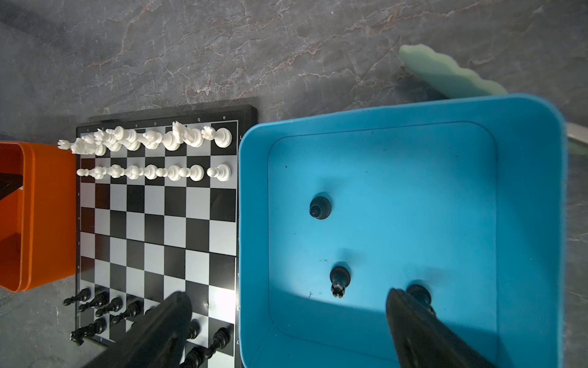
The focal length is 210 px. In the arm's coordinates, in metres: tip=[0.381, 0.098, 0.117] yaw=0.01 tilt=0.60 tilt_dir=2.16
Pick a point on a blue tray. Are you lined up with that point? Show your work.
Blue tray: at (524, 223)
Where the gripper would land if it went straight down: (324, 243)
Offset right in the image ≈ 0.124 m
Offset up in the image ≈ 0.029 m
Image right, in the arm's axes = (cos(yaw), sin(yaw)) = (cos(0.01), sin(0.01)) = (1.000, 0.010)
Image up, in the arm's axes = (-sin(yaw), cos(yaw)) = (-0.010, 1.000)
Move = offset right × image right + offset up × image up = 0.124 × (1.000, 0.010) + 0.029 × (-0.010, 1.000) = (0.124, 0.030) m
Target = tip + move = (0.381, 0.098) + (0.124, 0.030) = (0.505, 0.128) m
Length of the move = √(0.124² + 0.030²) = 0.128 m
Lined up (within 0.02 m)? 0.128 ≥ 0.02, so no
